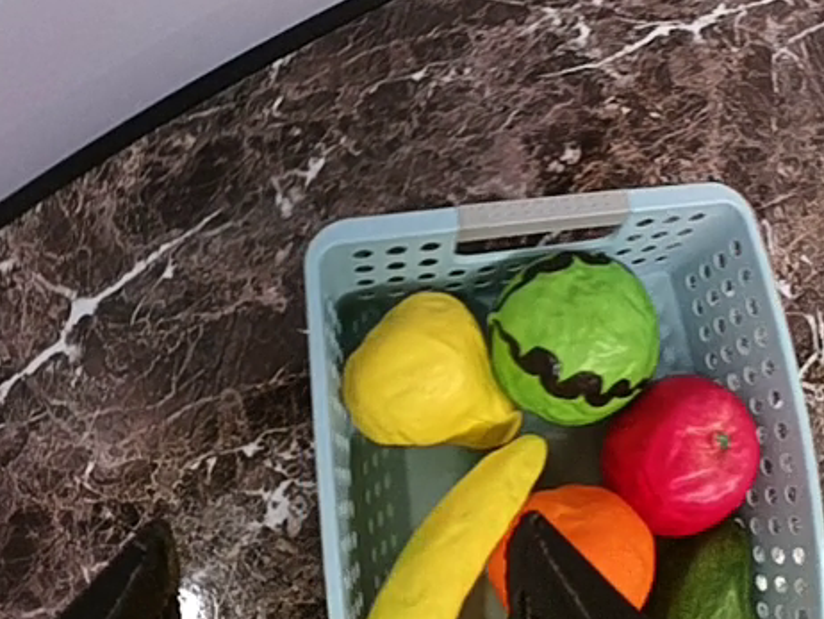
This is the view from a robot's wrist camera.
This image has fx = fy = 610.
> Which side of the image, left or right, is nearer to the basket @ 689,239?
right
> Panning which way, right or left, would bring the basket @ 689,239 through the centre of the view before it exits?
right
